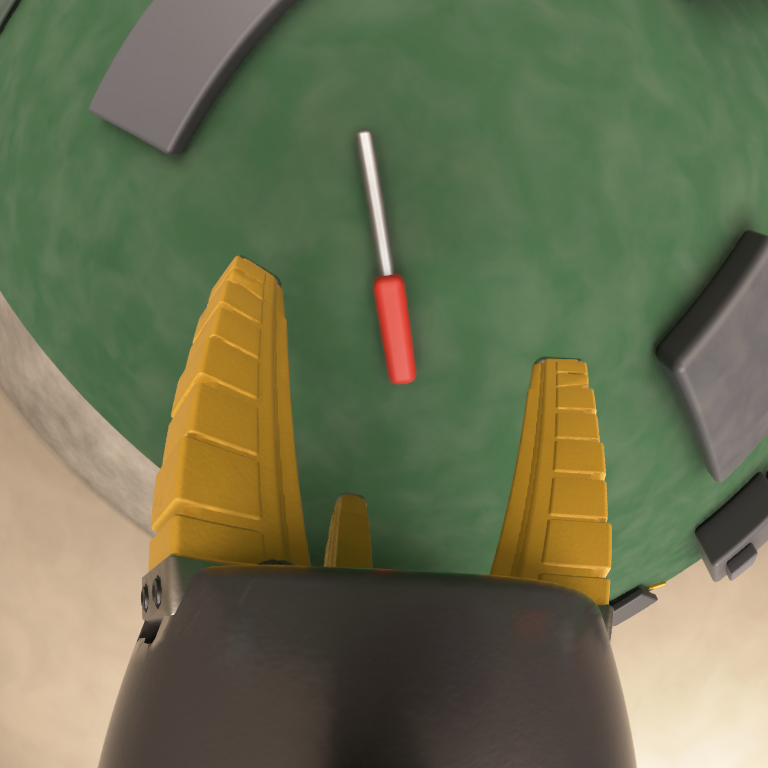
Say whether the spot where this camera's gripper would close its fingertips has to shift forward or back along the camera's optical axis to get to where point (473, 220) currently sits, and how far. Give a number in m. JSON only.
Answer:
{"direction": "forward", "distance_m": 0.036}

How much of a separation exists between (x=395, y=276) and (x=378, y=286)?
0.011 metres

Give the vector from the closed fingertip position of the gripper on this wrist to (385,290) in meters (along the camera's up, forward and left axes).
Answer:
(0.058, 0.043, 0.001)

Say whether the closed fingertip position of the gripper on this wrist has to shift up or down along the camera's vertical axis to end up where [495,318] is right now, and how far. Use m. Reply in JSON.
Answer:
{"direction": "up", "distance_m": 0.048}

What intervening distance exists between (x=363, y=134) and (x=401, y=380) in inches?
5.77

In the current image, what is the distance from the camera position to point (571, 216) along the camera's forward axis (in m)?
0.164

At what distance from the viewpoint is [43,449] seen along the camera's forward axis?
136.1 centimetres

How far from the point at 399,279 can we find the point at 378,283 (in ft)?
0.039

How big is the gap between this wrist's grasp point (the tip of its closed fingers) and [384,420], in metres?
0.113

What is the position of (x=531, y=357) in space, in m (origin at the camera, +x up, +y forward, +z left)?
(0.018, 0.215, -0.102)

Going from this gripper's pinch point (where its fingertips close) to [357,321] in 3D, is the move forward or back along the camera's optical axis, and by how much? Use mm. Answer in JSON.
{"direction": "forward", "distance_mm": 72}

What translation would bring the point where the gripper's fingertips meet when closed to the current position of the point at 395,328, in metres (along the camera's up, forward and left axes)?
(0.038, 0.054, -0.005)

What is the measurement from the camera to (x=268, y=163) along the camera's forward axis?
6.13 inches

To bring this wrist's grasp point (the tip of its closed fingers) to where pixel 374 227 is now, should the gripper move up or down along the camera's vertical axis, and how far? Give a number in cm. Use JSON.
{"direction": "up", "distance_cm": 9.1}

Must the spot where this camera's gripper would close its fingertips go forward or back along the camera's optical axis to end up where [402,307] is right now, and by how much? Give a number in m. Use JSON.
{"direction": "forward", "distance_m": 0.048}

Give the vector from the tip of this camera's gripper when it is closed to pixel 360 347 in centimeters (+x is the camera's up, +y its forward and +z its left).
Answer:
(3.0, 8.1, 1.7)

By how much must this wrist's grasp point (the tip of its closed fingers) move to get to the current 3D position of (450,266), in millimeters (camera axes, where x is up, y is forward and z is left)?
(76, 51, -38)

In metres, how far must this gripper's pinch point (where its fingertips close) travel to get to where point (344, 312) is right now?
0.090

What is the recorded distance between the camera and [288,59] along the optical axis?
12.0 centimetres

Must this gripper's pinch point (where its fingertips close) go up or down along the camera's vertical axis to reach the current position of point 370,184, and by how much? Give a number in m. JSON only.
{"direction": "up", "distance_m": 0.112}
